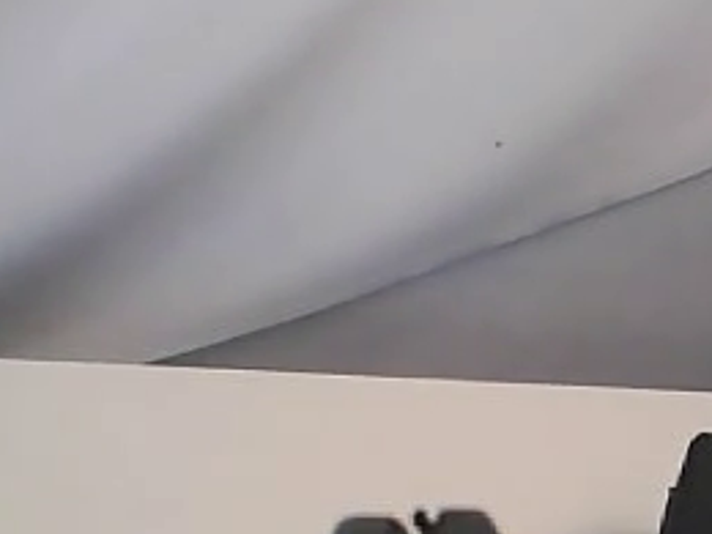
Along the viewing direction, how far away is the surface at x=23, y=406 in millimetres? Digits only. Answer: 654
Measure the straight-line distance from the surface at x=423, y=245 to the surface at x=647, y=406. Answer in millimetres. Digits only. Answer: 302
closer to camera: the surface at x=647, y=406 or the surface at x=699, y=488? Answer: surface at x=699, y=488
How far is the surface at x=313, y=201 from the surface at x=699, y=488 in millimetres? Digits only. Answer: 494
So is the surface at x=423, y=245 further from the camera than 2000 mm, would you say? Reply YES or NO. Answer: NO
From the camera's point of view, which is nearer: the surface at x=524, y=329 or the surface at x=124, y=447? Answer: surface at x=124, y=447
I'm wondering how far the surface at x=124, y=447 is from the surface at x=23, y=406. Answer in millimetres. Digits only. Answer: 64
